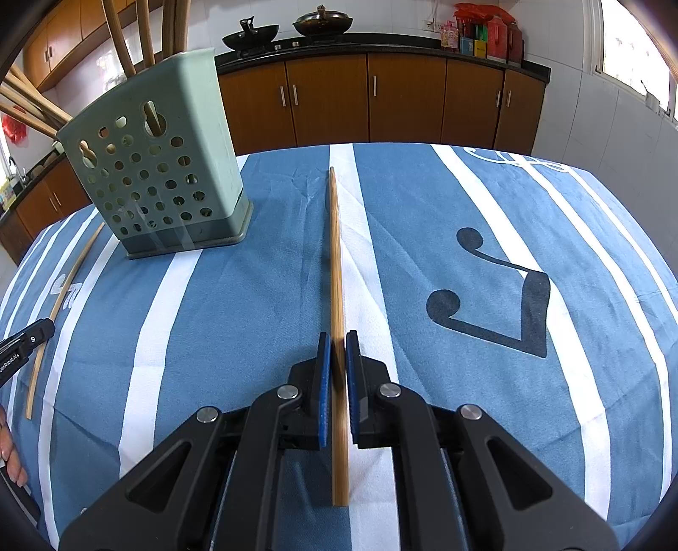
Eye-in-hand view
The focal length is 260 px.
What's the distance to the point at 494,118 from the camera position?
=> 1113mm
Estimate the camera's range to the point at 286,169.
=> 258mm
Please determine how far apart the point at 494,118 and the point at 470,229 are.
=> 1502mm
